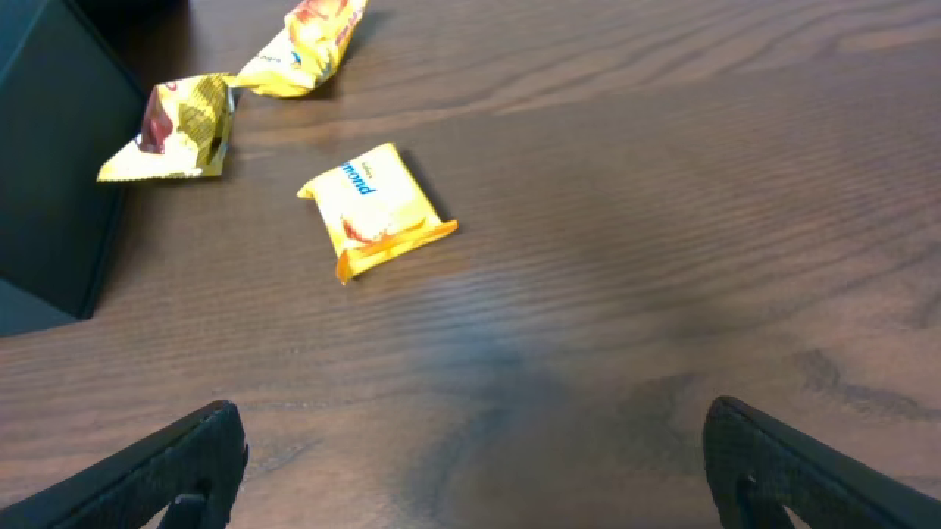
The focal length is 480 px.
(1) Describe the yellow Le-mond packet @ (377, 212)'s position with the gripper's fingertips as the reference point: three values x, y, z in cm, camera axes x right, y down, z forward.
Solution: (-4.2, -5.9, 13.5)
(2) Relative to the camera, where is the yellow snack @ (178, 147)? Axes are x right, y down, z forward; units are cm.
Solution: (-15.8, -6.3, 26.0)
